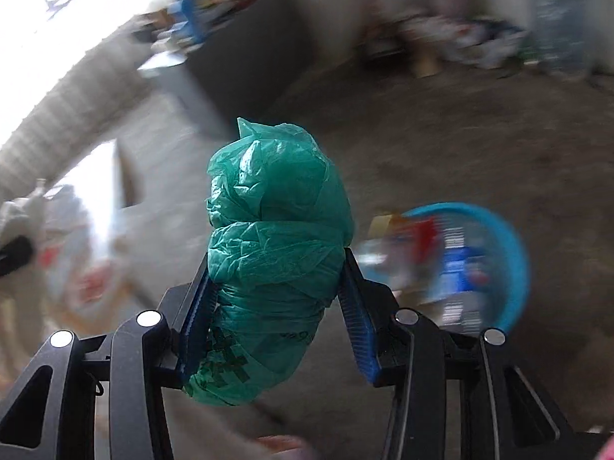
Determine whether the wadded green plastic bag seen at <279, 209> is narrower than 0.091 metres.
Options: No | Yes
Yes

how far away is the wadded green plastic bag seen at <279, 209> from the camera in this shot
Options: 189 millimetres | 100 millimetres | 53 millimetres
100 millimetres

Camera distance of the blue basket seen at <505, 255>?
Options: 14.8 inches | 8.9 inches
14.8 inches

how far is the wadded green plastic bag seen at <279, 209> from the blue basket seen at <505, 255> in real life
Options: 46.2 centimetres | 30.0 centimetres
46.2 centimetres

